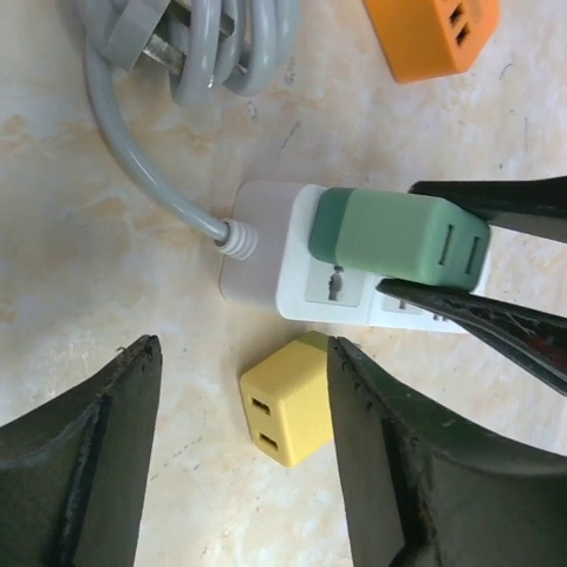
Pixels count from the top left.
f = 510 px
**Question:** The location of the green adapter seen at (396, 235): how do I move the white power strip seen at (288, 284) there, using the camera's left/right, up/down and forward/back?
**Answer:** 3.0 cm to the right / 1.4 cm up / 2.6 cm back

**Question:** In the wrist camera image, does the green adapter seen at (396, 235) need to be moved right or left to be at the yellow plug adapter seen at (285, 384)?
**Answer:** Left

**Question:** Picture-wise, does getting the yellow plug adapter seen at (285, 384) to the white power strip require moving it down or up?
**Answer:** Up

